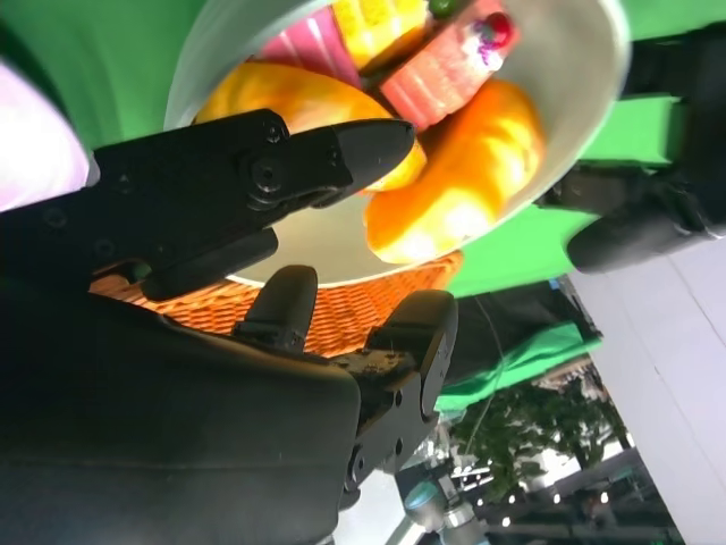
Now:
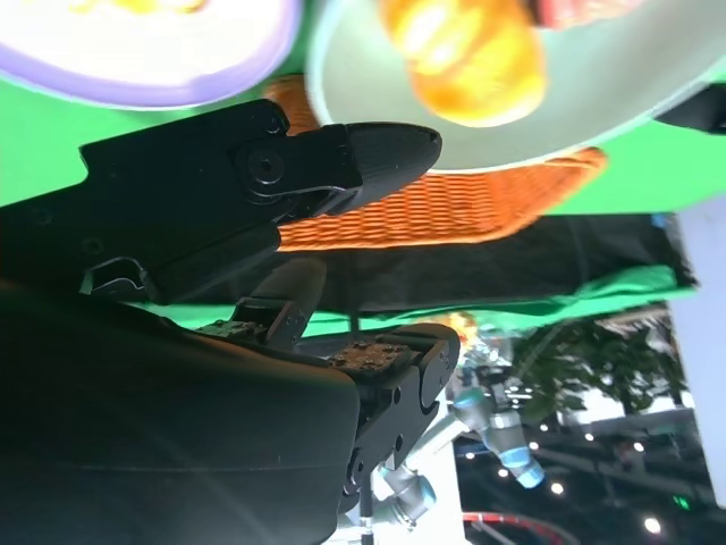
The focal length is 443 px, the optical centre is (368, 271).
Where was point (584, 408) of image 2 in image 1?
[542, 471]
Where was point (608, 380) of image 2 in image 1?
[558, 437]
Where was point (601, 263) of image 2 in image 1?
[513, 333]
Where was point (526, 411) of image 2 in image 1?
[489, 487]
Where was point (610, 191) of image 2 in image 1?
[496, 270]
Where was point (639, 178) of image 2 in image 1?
[517, 255]
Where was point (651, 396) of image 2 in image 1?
[600, 444]
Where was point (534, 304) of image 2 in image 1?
[460, 385]
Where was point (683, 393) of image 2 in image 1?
[626, 434]
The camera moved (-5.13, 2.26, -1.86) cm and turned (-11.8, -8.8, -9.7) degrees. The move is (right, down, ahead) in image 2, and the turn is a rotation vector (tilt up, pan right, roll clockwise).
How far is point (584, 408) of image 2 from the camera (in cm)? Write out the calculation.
Match in image 1: (542, 471)
Lens distortion: small
Corrected for the turn = (542, 471) rotated by (11.8, 8.8, 9.7) degrees = (579, 410)
Disparity in x = 579 - 584 = -5 px, too small to triangulate
Estimated depth: about 414.2 cm
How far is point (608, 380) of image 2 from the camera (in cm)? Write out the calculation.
Match in image 1: (558, 437)
Lens distortion: small
Corrected for the turn = (558, 437) rotated by (11.8, 8.8, 9.7) degrees = (605, 383)
Disparity in x = 605 - 608 = -3 px, too small to triangulate
Estimated depth: about 415.7 cm
